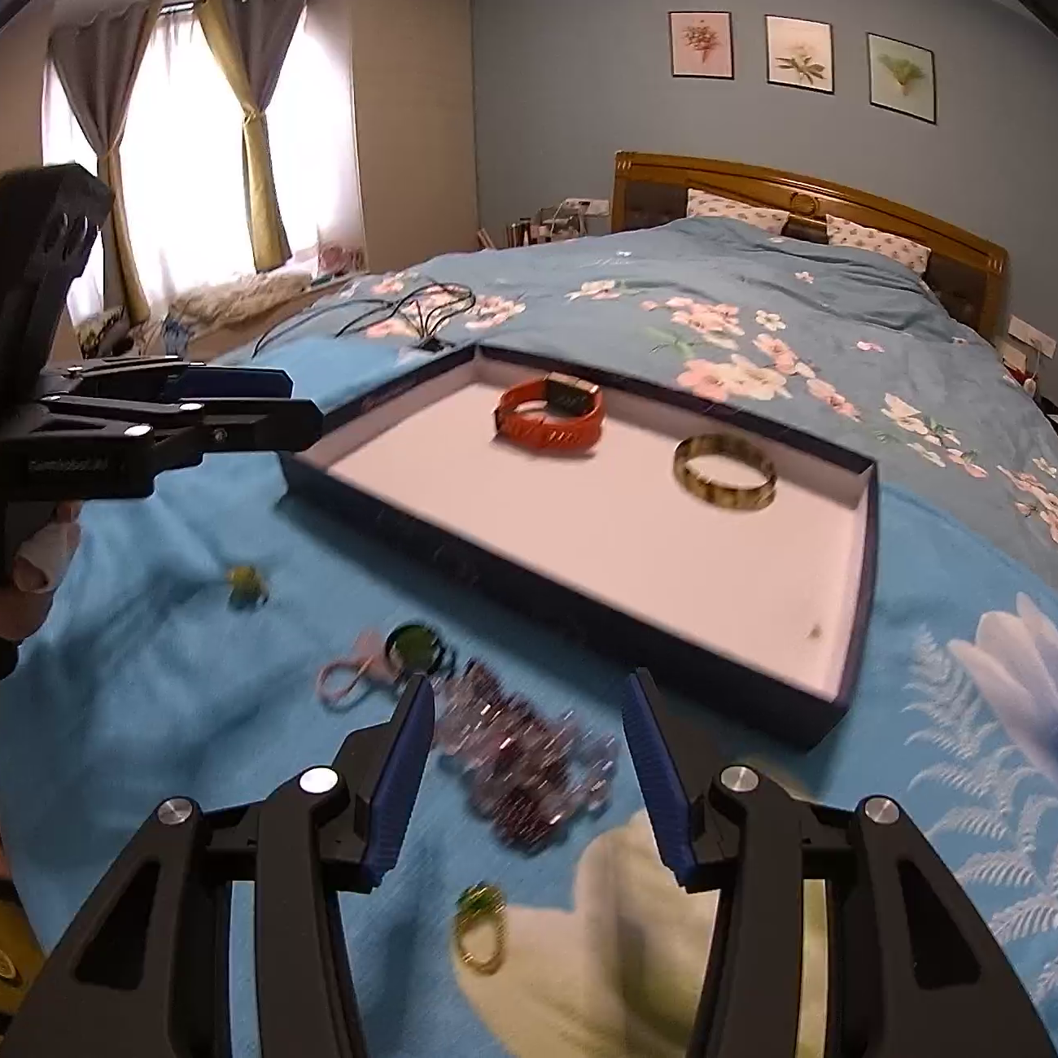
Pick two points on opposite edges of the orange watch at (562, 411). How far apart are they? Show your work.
True size: about 6.5 cm
Endpoints: (497, 408), (604, 414)
Apparent size = sqrt((604 - 497)^2 + (414 - 408)^2) = 107 px
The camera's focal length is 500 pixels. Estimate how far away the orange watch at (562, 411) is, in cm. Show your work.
Depth = focal length * true size / apparent size = 500 * 6.5 / 107 = 30.4 cm
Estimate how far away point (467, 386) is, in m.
0.366
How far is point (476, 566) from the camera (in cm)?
19.5
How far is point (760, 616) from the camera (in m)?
0.196
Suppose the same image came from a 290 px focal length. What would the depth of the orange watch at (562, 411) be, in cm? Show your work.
Depth = focal length * true size / apparent size = 290 * 6.5 / 107 = 17.6 cm
